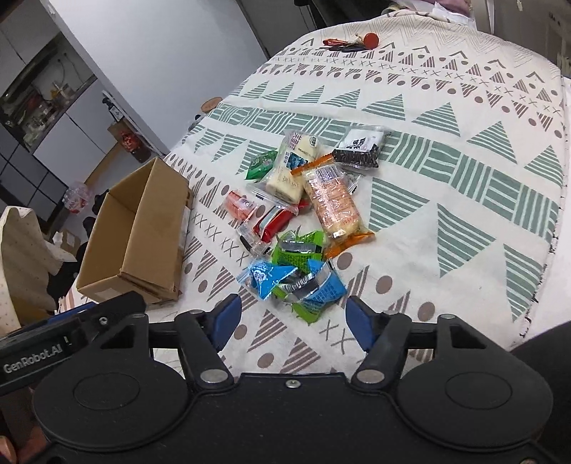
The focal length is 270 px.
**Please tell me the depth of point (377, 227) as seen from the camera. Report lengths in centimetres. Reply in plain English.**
25.7 centimetres.

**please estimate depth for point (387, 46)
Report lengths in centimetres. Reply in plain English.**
Around 46.3 centimetres.

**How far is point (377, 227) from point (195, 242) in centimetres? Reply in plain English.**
About 25.3 centimetres apart.

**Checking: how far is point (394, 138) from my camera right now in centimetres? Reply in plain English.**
The depth is 31.1 centimetres.

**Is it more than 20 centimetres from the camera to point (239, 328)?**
Yes.

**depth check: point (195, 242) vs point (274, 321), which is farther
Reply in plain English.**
I'd go with point (195, 242).

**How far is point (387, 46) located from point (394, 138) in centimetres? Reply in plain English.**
Around 34.3 centimetres.

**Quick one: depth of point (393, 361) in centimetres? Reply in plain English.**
About 6.1 centimetres.

